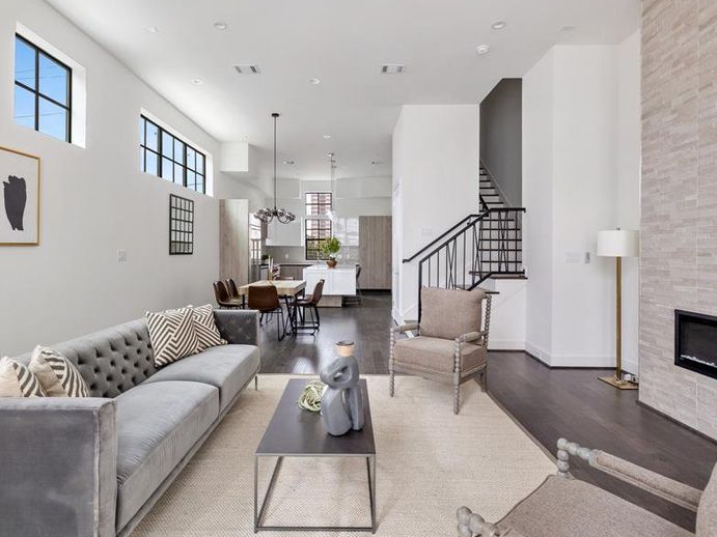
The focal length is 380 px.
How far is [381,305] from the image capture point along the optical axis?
29.8ft

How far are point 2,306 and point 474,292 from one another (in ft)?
12.9

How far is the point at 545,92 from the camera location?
4383 millimetres

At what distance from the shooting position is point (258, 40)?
12.7 ft

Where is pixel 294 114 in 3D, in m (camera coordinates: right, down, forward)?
(-1.07, -2.55, 6.16)

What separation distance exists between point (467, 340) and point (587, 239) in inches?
81.2

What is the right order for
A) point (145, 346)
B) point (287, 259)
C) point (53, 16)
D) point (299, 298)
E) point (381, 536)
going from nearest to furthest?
1. point (381, 536)
2. point (145, 346)
3. point (53, 16)
4. point (299, 298)
5. point (287, 259)

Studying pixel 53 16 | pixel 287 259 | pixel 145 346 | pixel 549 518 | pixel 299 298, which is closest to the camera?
pixel 549 518

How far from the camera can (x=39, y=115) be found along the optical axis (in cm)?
339

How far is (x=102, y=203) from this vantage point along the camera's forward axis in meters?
4.16

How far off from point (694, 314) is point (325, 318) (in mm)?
5577

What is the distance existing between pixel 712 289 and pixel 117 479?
11.8 ft

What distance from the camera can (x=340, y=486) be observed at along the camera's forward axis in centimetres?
211

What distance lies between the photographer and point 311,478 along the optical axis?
218 centimetres

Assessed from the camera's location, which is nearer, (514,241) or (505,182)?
(514,241)

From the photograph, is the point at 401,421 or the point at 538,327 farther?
the point at 538,327

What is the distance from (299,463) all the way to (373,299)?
7885 mm

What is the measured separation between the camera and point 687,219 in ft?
9.25

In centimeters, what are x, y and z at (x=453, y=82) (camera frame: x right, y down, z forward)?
(124, -243, 490)

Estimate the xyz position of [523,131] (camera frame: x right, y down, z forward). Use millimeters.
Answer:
(2149, -1802, 4949)

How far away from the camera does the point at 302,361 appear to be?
4538 mm

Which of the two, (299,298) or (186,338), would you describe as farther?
(299,298)

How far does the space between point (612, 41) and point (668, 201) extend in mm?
2249
